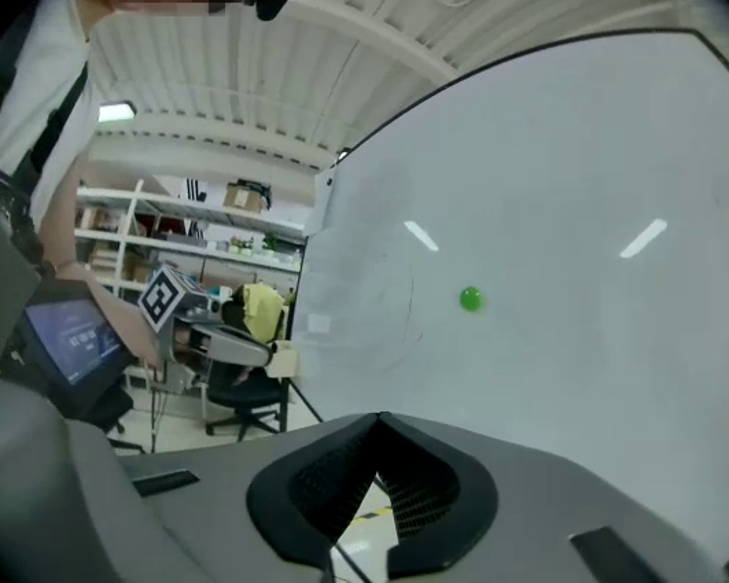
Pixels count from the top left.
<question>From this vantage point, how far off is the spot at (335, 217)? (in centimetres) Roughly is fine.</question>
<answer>Approximately 66 centimetres.</answer>
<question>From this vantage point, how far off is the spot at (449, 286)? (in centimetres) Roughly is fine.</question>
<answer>I'd say 30 centimetres.</answer>
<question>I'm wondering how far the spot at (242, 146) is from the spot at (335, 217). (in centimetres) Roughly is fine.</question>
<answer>Looks like 300 centimetres.</answer>
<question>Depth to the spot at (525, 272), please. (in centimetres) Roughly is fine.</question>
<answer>About 21 centimetres.</answer>
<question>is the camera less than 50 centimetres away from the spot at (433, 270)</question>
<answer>Yes</answer>
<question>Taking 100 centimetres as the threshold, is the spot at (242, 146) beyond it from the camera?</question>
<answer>Yes</answer>
